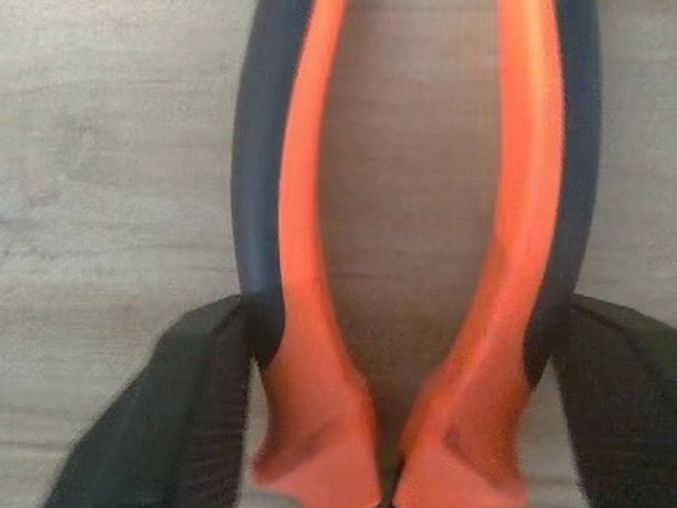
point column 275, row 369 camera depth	8.8 centimetres
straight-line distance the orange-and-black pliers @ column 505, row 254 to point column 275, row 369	3.6 centimetres
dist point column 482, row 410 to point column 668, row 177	4.8 centimetres
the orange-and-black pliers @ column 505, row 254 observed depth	8.5 centimetres
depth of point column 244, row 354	8.9 centimetres
